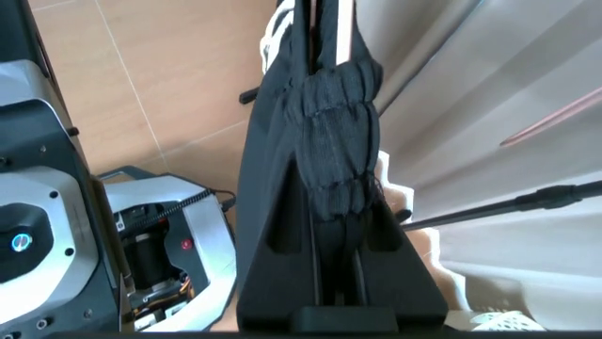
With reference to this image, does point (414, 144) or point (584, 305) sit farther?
point (414, 144)

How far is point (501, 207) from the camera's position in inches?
20.52

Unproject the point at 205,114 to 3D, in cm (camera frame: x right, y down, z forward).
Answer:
(-38.8, -22.9, 124.7)

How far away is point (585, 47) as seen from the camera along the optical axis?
0.478 meters

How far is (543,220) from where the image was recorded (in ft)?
2.479

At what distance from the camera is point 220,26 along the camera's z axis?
137.2 centimetres

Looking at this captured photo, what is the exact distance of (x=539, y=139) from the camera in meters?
0.670

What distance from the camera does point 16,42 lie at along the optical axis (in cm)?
33.0

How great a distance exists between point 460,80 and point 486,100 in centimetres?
9.2

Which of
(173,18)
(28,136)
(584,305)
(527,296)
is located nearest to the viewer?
(28,136)

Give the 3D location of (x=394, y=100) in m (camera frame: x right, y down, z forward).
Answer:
(0.306, -0.224, 0.973)

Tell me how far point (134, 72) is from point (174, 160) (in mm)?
419

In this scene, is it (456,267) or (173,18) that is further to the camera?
(173,18)

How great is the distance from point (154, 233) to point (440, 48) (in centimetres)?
94.0

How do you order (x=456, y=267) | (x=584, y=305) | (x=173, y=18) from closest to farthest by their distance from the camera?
(x=584, y=305), (x=456, y=267), (x=173, y=18)

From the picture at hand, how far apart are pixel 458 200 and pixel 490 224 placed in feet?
0.438

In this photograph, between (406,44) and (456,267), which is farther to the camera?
(456,267)

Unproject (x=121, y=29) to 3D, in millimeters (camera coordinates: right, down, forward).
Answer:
(-764, -602, 1284)

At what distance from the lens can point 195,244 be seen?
0.882m

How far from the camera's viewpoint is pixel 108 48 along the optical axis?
1.251 meters

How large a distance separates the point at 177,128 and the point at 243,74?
1.206 feet

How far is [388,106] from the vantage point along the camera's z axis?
1.006m

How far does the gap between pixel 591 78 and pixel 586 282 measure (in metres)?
0.459
